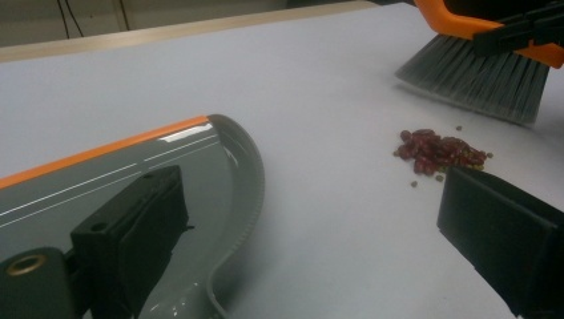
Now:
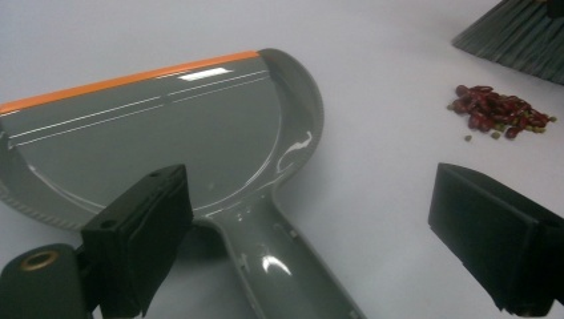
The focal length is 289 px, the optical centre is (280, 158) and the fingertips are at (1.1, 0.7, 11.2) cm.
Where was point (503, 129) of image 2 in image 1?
[446, 171]
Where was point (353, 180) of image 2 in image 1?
[304, 242]
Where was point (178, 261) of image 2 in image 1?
out of view
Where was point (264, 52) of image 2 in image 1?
[211, 117]
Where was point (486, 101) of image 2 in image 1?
[427, 145]
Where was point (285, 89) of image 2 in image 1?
[234, 153]
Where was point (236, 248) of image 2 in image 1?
out of view
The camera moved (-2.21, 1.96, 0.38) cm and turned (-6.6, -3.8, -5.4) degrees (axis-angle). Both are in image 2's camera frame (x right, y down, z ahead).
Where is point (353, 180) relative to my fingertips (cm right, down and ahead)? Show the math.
Match in image 1: (304, 242)
Lens distortion: small
Corrected for the turn = (304, 242) rotated by (6.6, 3.8, 5.4) degrees = (316, 210)
Parallax in x = 316 - 353 = -37 px
Pixels from centre = 316 - 280 = 36 px
Depth = (focal length · move right - pixels from centre · move ahead) / parallax = (289 · (-2.21) - 36 · 0.38) / (-37) = (-638.69 - 13.68) / (-37) = -652.37 / (-37) = 17.6 cm
Right of the camera = (x - centre x) · depth / focal length = (353 - 280) · 17.6 / 289 = 4.4 cm
Down from the camera = (y - centre y) · depth / focal length = (180 - 158) · 17.6 / 289 = 1.3 cm
From the fingertips = (right, down, depth) - fingertips = (4.4, 1.3, 17.6) - (1.1, 0.7, 11.2) = (3.3, 0.6, 6.4) cm
Is that point where the fingertips would close? no
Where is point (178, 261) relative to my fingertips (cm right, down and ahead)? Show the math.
Match in image 1: out of view, so can't triangulate
Depth by eye ≈ 13.2 cm
Right of the camera = (x - centre x) · depth / focal length = (178 - 280) · 13.2 / 289 = -4.7 cm
Down from the camera = (y - centre y) · depth / focal length = (261 - 158) · 13.2 / 289 = 4.7 cm
From the fingertips = (right, down, depth) - fingertips = (-4.7, 4.7, 13.2) - (1.1, 0.7, 11.2) = (-5.8, 4.0, 2.0) cm
Is that point where the fingertips would close? no
